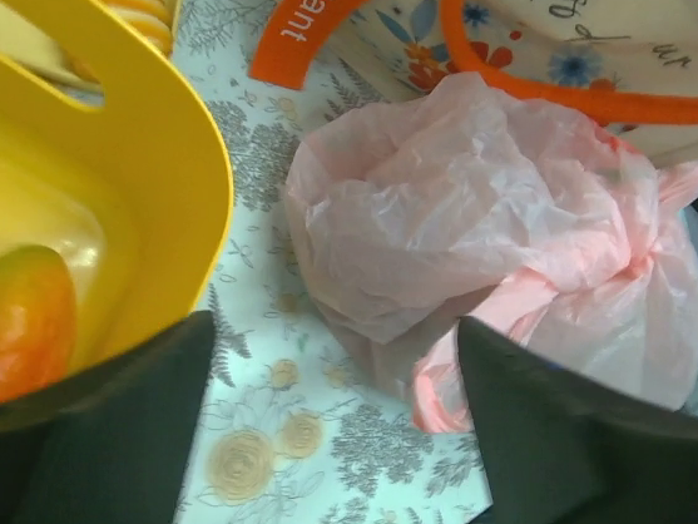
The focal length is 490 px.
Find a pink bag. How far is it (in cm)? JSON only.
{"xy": [455, 202], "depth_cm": 22.8}
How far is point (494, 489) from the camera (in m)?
0.11
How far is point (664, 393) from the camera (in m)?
0.26
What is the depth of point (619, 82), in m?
0.28
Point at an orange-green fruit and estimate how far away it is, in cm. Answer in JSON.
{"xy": [13, 312], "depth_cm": 18.7}
